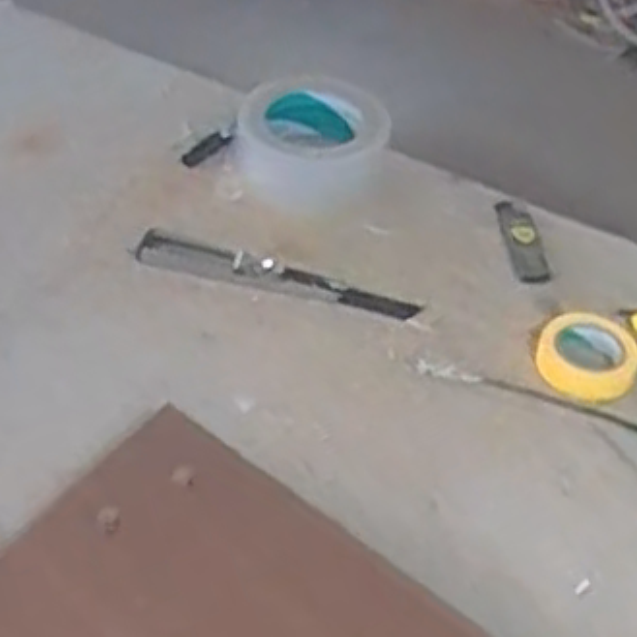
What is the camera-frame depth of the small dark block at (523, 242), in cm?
88.5
